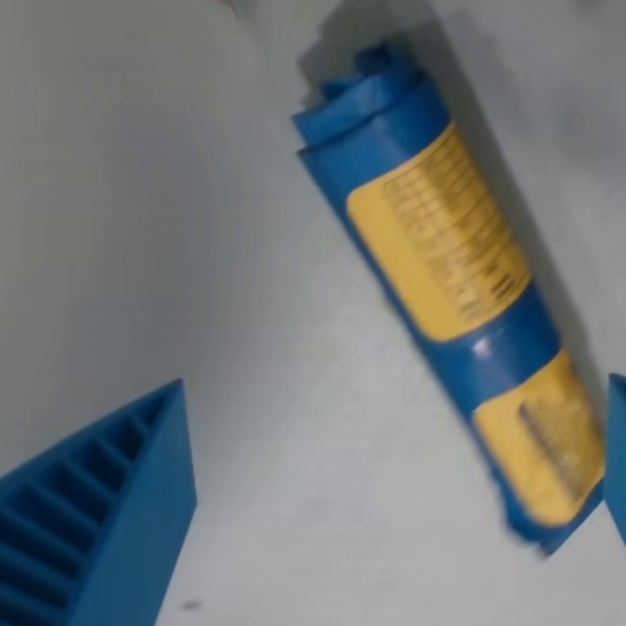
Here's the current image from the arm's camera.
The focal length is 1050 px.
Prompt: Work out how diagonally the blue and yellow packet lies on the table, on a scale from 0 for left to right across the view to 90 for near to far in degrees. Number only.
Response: 60

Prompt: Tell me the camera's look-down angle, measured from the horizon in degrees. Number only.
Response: 69

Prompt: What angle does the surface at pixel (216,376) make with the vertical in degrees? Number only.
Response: 90

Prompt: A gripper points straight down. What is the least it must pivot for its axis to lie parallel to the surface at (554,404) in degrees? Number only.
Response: 70

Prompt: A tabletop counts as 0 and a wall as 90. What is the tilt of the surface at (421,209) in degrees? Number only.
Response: 6

